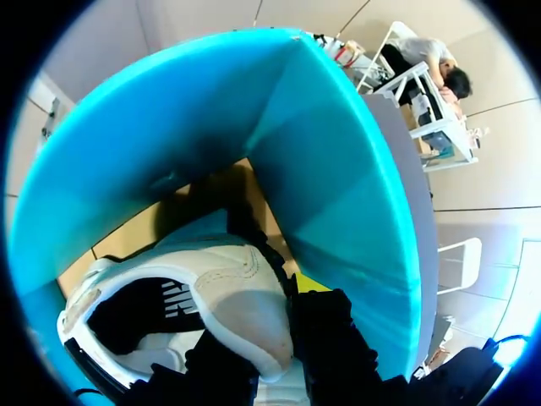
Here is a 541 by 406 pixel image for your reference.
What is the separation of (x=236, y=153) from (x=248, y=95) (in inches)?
2.99

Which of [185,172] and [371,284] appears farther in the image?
[185,172]

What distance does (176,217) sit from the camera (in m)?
0.143

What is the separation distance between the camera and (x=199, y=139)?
0.263ft

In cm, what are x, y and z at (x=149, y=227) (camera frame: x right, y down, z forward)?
(-12.6, 1.9, 13.4)

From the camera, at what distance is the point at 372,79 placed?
1266 millimetres

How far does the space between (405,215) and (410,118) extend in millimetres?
1066

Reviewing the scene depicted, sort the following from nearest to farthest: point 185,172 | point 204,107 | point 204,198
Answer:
1. point 204,107
2. point 185,172
3. point 204,198

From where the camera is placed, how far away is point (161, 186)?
0.366ft

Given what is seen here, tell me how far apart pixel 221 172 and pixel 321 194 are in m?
0.113

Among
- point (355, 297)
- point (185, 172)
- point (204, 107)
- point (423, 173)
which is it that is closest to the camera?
point (204, 107)

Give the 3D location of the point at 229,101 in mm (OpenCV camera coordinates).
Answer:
(-21, -43, 61)

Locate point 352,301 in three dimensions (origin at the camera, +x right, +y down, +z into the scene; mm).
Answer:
(46, 60, 97)

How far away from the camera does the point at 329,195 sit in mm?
72

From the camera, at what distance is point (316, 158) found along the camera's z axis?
67 millimetres

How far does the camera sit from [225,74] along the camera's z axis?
1.71 inches

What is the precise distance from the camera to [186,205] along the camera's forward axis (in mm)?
147

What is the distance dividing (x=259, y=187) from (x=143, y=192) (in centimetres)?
10.4

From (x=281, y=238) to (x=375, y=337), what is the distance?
0.124 meters

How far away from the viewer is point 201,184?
0.152 meters

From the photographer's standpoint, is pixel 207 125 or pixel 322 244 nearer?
pixel 207 125

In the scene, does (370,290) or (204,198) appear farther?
(204,198)

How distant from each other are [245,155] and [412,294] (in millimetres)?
155
